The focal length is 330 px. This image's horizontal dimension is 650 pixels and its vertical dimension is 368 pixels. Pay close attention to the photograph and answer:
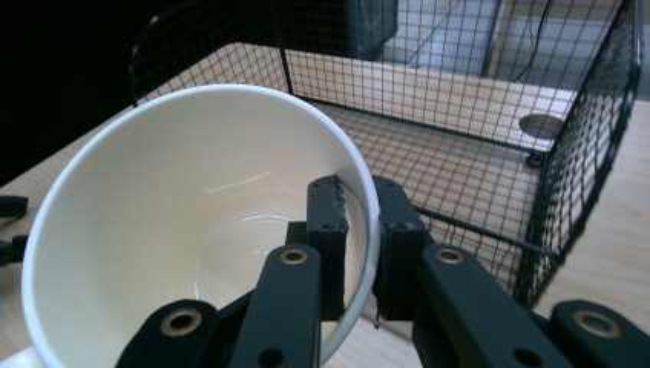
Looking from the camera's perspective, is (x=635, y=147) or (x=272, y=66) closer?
(x=635, y=147)

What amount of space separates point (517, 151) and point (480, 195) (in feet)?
0.260

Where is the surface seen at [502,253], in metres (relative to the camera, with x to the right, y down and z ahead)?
(0.142, 0.056, 0.265)

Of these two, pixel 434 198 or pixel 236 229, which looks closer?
pixel 236 229

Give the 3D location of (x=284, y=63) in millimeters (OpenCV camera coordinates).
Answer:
(-52, -156, 433)

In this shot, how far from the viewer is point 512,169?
1.077 ft

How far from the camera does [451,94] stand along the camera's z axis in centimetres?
43.4

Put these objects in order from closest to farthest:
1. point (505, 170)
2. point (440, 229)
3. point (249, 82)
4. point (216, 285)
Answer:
point (216, 285), point (440, 229), point (505, 170), point (249, 82)

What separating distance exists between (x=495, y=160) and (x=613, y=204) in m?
0.101

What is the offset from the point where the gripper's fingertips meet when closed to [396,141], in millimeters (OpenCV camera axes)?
(73, -54, 267)

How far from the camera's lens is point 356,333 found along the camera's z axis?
239mm

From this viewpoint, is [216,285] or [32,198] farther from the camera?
[32,198]

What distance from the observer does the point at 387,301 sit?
0.250ft

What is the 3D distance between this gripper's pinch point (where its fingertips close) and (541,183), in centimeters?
26.2

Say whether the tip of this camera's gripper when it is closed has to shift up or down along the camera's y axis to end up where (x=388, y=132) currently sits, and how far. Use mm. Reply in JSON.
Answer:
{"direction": "up", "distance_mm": 67}

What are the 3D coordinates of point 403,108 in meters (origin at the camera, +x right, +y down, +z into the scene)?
(0.102, -0.097, 0.427)

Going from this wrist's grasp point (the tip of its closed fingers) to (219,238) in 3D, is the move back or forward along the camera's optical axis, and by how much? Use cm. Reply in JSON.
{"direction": "forward", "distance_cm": 4.8}

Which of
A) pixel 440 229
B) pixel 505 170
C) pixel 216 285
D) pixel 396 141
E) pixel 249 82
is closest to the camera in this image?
pixel 216 285

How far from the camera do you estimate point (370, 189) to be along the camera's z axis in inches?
3.49

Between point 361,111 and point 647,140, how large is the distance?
11.70 inches

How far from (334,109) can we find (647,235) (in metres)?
0.331

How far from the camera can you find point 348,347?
0.763 feet

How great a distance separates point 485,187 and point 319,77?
306 millimetres

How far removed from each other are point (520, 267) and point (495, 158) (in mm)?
130

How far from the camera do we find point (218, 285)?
0.150 meters

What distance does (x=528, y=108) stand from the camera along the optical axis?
1.292 feet

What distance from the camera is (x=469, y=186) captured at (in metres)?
0.319
